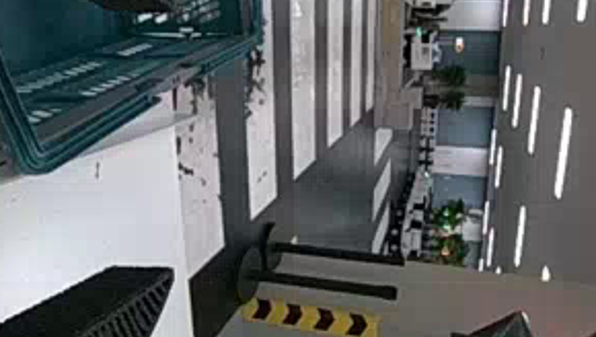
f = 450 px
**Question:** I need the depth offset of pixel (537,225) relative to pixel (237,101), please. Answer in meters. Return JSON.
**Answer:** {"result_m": 4.61}

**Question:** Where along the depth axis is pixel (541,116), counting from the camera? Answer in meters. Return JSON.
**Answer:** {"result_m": 7.24}

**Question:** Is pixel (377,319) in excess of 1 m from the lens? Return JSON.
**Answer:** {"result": true}

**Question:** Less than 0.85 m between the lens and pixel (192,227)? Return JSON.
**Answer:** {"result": false}

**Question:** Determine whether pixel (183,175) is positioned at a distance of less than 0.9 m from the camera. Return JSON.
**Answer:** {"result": false}

